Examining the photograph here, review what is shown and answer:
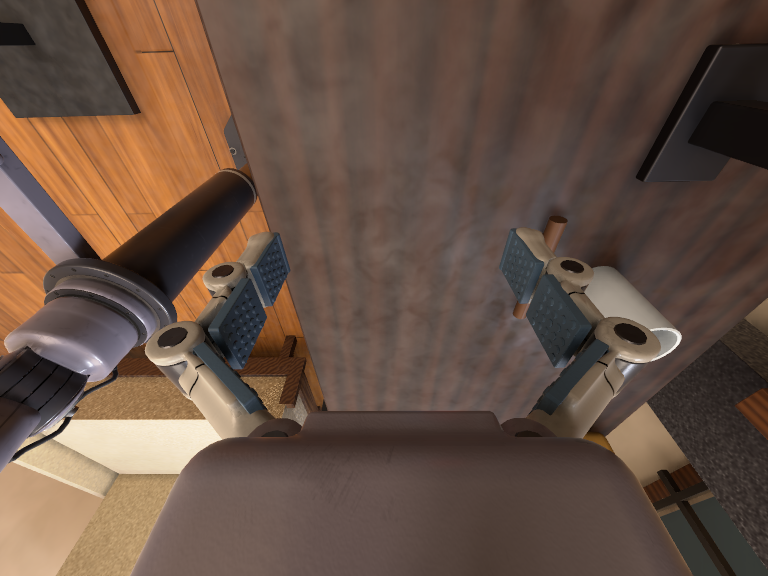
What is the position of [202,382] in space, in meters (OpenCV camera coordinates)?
(-0.050, 0.026, 0.078)

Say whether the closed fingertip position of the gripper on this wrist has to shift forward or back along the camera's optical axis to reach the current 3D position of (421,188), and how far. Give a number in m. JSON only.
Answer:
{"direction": "forward", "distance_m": 0.121}

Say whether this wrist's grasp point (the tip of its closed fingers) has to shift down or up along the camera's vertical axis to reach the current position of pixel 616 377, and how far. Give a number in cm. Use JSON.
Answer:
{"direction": "down", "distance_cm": 4.4}

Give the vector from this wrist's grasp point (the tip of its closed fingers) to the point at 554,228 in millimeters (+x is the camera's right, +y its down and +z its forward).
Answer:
(157, -37, 130)

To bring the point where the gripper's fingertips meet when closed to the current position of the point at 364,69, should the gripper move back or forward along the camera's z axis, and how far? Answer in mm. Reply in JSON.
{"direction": "forward", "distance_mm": 65}

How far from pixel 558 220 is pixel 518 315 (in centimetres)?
12.5

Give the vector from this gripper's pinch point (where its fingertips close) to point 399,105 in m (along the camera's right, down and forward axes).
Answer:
(0.007, -0.121, 0.079)

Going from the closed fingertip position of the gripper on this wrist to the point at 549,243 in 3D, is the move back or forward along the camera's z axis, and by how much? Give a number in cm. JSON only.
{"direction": "forward", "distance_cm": 14.0}

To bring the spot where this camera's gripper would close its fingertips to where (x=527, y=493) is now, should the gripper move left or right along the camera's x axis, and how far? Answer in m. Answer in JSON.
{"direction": "right", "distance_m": 0.016}

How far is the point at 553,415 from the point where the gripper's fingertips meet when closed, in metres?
0.09

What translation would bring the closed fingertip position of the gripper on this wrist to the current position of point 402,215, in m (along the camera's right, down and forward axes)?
(0.013, -0.052, 0.139)

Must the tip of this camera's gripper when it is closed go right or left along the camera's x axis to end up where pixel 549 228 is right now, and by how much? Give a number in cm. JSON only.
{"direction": "right", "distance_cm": 15.4}

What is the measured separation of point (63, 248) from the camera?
392 mm

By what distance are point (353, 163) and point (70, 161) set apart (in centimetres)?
161.2

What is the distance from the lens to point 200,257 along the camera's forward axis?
0.56m

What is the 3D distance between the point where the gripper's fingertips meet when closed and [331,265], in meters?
0.19

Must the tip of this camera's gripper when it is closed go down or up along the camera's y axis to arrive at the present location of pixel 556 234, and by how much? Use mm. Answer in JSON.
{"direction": "up", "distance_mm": 32}

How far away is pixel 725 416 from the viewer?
66.1cm

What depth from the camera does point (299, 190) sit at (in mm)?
262
